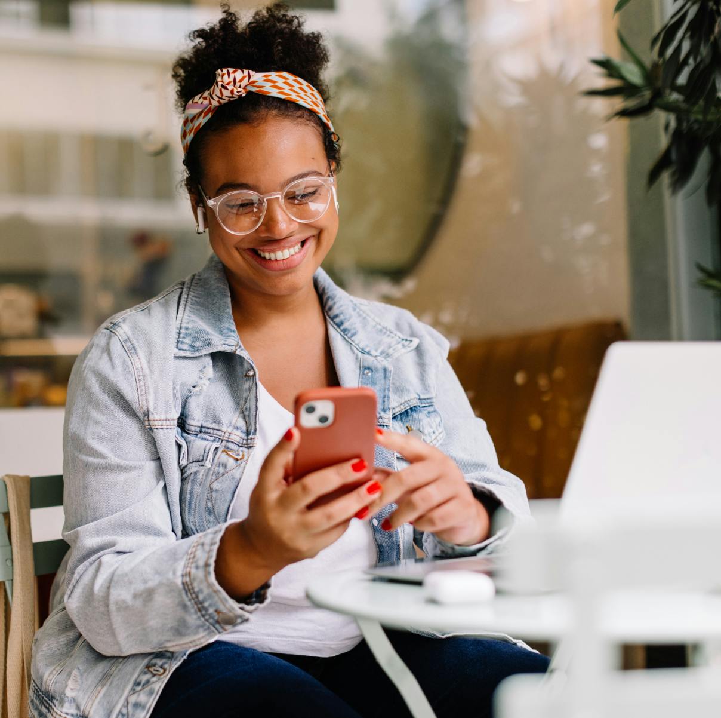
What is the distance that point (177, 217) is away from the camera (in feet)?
12.3

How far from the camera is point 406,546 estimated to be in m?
1.30

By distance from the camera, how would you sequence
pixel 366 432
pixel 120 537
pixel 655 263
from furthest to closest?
pixel 655 263 → pixel 120 537 → pixel 366 432

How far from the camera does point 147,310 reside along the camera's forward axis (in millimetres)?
1316

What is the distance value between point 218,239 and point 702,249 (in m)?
2.11

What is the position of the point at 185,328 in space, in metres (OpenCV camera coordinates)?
(-0.25, -0.04, 1.32)

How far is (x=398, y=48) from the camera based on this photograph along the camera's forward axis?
368cm

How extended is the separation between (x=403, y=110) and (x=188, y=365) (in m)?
2.60

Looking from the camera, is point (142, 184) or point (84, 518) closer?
point (84, 518)

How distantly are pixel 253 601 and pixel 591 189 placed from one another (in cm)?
265

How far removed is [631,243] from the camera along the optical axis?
3.19 m

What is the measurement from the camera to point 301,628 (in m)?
1.22

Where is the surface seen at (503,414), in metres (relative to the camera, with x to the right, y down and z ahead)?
(0.51, 0.20, 3.28)

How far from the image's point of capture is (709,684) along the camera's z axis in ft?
1.86

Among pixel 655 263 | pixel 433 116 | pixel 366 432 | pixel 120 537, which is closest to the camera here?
pixel 366 432

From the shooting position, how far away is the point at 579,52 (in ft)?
11.2

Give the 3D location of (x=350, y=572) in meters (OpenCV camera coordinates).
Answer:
(-0.01, 0.24, 1.04)

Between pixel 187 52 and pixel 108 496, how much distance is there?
30.5 inches

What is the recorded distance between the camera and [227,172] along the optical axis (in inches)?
51.3

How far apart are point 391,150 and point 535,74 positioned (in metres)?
0.62

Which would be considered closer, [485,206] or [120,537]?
[120,537]

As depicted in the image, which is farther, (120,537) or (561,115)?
(561,115)

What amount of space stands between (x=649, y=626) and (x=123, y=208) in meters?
3.34
